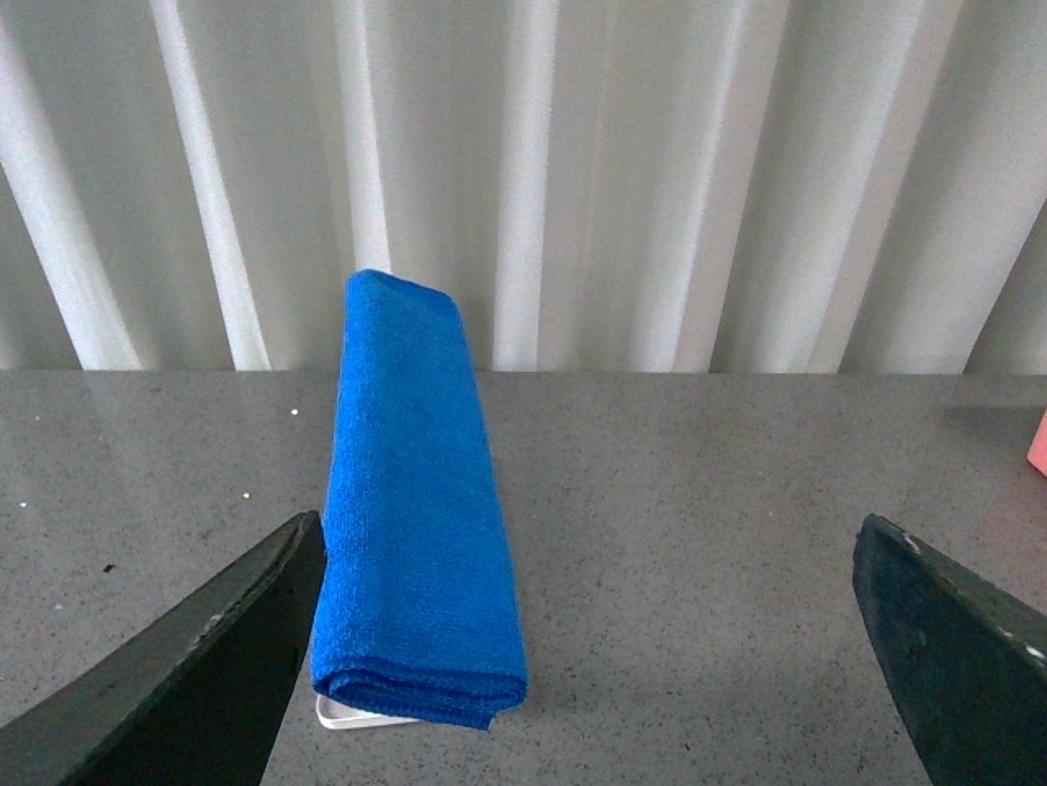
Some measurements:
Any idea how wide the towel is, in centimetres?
9.3 centimetres.
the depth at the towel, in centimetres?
33.9 centimetres.
